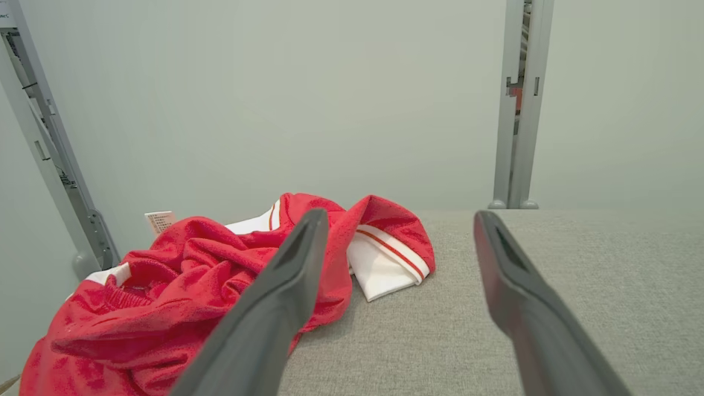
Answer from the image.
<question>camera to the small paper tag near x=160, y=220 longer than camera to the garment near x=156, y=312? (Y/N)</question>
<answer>Y</answer>
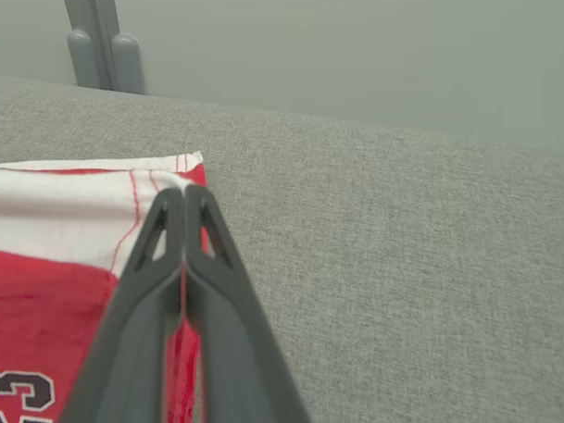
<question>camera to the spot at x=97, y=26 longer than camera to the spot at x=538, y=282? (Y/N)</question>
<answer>Y</answer>
